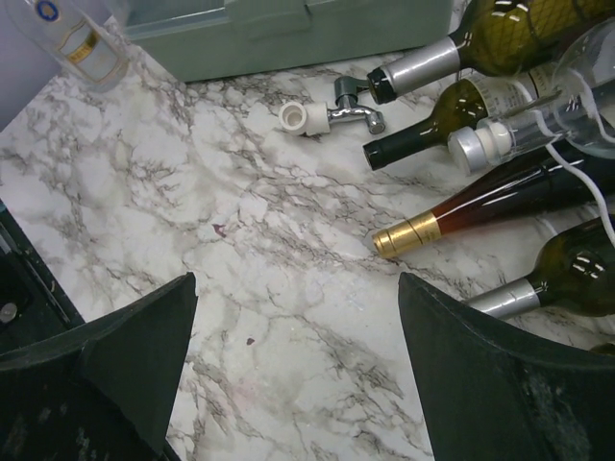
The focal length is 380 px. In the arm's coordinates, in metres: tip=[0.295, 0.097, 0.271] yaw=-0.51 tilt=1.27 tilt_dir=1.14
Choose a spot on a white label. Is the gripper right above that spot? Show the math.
White label: pixel (501, 95)
Going straight down, the gripper lands at: (374, 345)
Error right in the image ≈ 0.143 m
Error up in the image ≈ 0.207 m
Image right, in the arm's axes = (cos(yaw), sin(yaw)) = (cos(-0.51), sin(-0.51)) = (0.873, -0.488)
Image up, in the arm's axes = (-sin(yaw), cos(yaw)) = (0.488, 0.873)
Move = error right * image right + error up * image up = 0.143 * (0.873, -0.488) + 0.207 * (0.488, 0.873) = (0.226, 0.111) m
New position = tip + move = (0.295, 0.097) + (0.226, 0.111) = (0.521, 0.208) m
Distance to move = sqrt(0.226^2 + 0.111^2) = 0.252 m
Lined up (within 0.02 m)? 0.252 >= 0.02, so no
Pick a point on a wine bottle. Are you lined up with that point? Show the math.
Wine bottle: pixel (571, 278)
Going straight down, the gripper lands at: (374, 345)
Error right in the image ≈ 0.167 m
Error up in the image ≈ 0.038 m
Image right, in the arm's axes = (cos(yaw), sin(yaw)) = (cos(-0.51), sin(-0.51)) = (0.873, -0.488)
Image up, in the arm's axes = (-sin(yaw), cos(yaw)) = (0.488, 0.873)
Move = error right * image right + error up * image up = 0.167 * (0.873, -0.488) + 0.038 * (0.488, 0.873) = (0.164, -0.048) m
New position = tip + move = (0.295, 0.097) + (0.164, -0.048) = (0.459, 0.049) m
Distance to move = sqrt(0.164^2 + (-0.048)^2) = 0.171 m
Lined up (within 0.02 m)? 0.171 >= 0.02, so no
